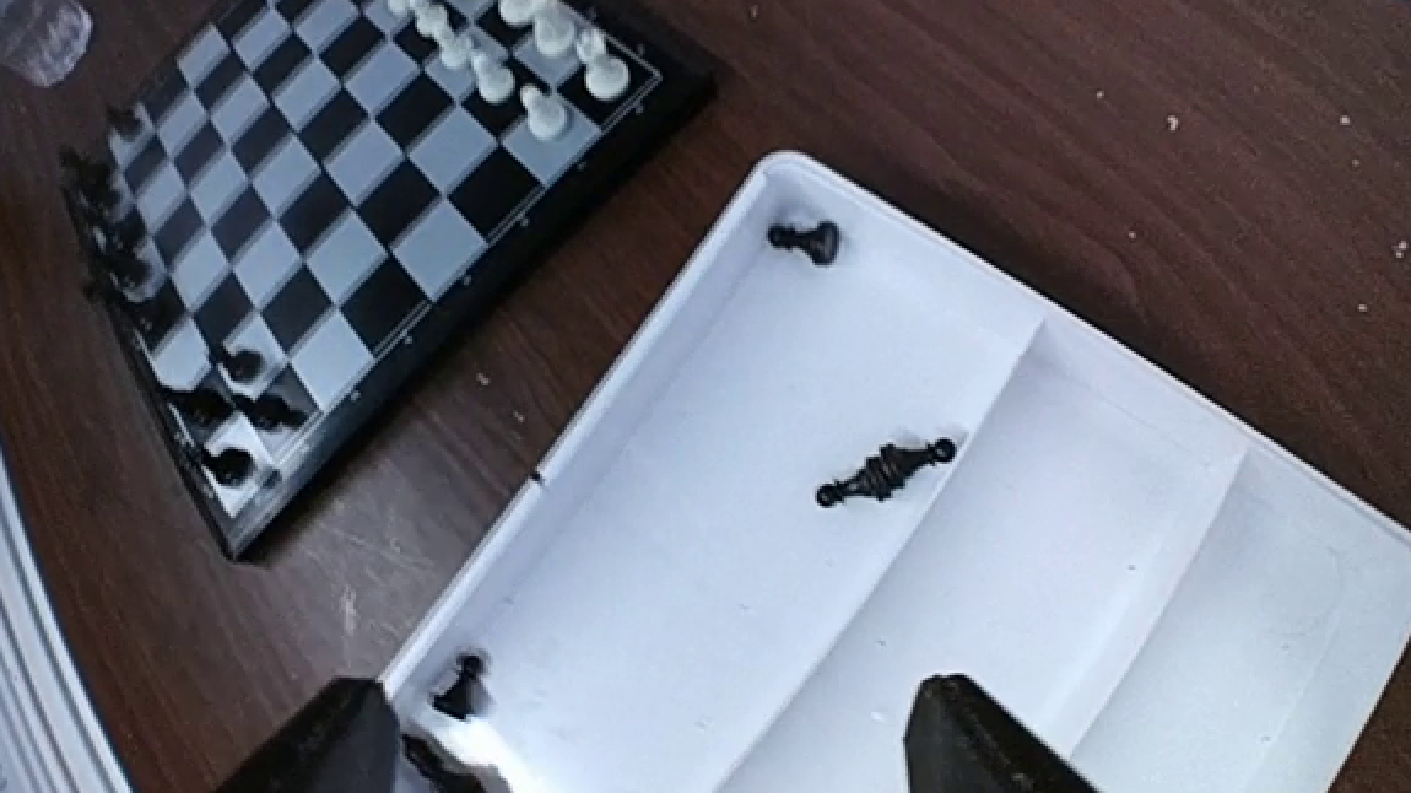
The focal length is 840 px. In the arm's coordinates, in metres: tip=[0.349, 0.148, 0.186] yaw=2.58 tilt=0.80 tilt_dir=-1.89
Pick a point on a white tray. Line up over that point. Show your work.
White tray: at (710, 646)
Going straight down, the gripper lands at: (783, 634)
Error right in the picture ≈ -0.025 m
Error up in the picture ≈ -0.004 m
Picture right, in the arm's axes = (cos(yaw), sin(yaw)) = (cos(2.58), sin(2.58)) = (-0.846, 0.533)
Picture up, in the arm's axes = (-sin(yaw), cos(yaw)) = (-0.533, -0.846)
Move = error right × picture right + error up × picture up = -0.025 × (-0.846, 0.533) + (-0.004) × (-0.533, -0.846) = (0.023, -0.010) m
Target = tip + move = (0.349, 0.148) + (0.023, -0.010) = (0.372, 0.138) m
Distance to move = √(0.023² + (-0.010)²) = 0.025 m
Lined up to begin with (within 0.02 m)? 0.025 ≥ 0.02, so no
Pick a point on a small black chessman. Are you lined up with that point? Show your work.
Small black chessman: at (889, 470)
Going straight down, the gripper lands at: (783, 634)
Error right in the picture ≈ 0.038 m
Error up in the picture ≈ 0.051 m
Picture right, in the arm's axes = (cos(yaw), sin(yaw)) = (cos(2.58), sin(2.58)) = (-0.846, 0.533)
Picture up, in the arm's axes = (-sin(yaw), cos(yaw)) = (-0.533, -0.846)
Move = error right × picture right + error up × picture up = 0.038 × (-0.846, 0.533) + 0.051 × (-0.533, -0.846) = (-0.059, -0.023) m
Target = tip + move = (0.349, 0.148) + (-0.059, -0.023) = (0.290, 0.125) m
Distance to move = √((-0.059)² + (-0.023)²) = 0.063 m
Lined up (within 0.02 m)? 0.063 ≥ 0.02, so no
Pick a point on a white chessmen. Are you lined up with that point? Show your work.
White chessmen: at (545, 109)
Going straight down, the gripper lands at: (783, 634)
Error right in the picture ≈ -0.077 m
Error up in the picture ≈ 0.197 m
Picture right, in the arm's axes = (cos(yaw), sin(yaw)) = (cos(2.58), sin(2.58)) = (-0.846, 0.533)
Picture up, in the arm's axes = (-sin(yaw), cos(yaw)) = (-0.533, -0.846)
Move = error right × picture right + error up × picture up = -0.077 × (-0.846, 0.533) + 0.197 × (-0.533, -0.846) = (-0.040, -0.208) m
Target = tip + move = (0.349, 0.148) + (-0.040, -0.208) = (0.309, -0.060) m
Distance to move = √((-0.040)² + (-0.208)²) = 0.212 m
Lined up (within 0.02 m)? 0.212 ≥ 0.02, so no
